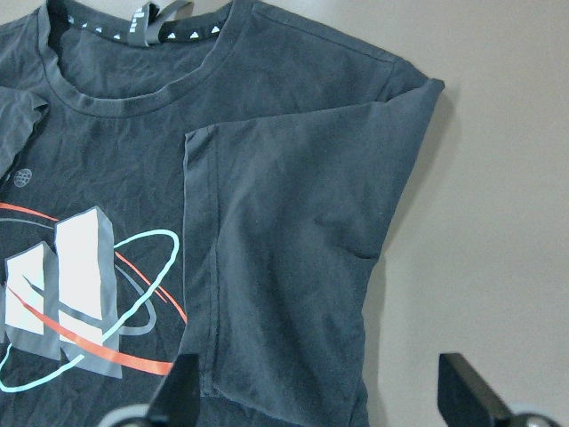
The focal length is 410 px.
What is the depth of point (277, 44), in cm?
29.4
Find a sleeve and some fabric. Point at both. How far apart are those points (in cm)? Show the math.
Sleeve: at (299, 200), depth ≈ 25.2 cm
Fabric: at (200, 195), depth ≈ 27.4 cm
Difference in the image plane ≈ 6.5 cm
Depth difference = 27.4 - 25.2 = 2.2 cm
Straight-line distance = sqrt(difference in the image plane^2 + depth difference^2) = sqrt(6.5^2 + 2.2^2) = 6.9 cm
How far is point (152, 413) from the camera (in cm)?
10.1
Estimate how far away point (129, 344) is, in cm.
25.9
